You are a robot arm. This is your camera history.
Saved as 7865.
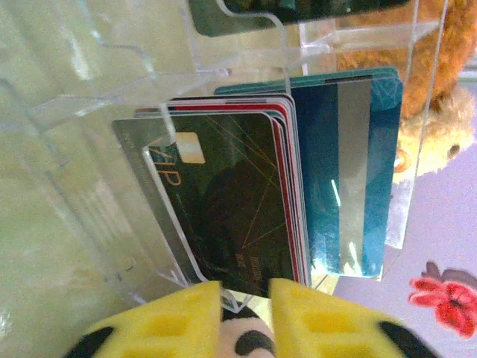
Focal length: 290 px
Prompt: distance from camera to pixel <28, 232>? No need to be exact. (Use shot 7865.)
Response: Roughly 107 millimeters

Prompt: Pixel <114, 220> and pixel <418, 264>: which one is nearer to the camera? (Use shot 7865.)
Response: Pixel <114, 220>

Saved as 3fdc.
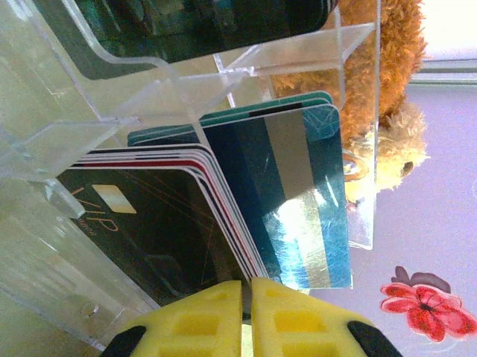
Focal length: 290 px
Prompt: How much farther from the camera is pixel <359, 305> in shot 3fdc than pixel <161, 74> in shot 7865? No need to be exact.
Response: 329 millimeters

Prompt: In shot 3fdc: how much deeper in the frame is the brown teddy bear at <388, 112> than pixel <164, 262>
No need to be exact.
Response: Roughly 94 millimeters

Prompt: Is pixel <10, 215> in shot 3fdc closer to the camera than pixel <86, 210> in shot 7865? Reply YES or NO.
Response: YES

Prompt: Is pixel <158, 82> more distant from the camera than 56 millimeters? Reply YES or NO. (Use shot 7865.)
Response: YES

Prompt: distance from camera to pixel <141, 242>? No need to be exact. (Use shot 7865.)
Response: Roughly 146 millimeters

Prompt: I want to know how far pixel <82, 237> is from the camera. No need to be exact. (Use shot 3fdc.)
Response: Roughly 124 millimeters

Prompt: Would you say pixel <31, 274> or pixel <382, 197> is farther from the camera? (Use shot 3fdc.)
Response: Pixel <382, 197>

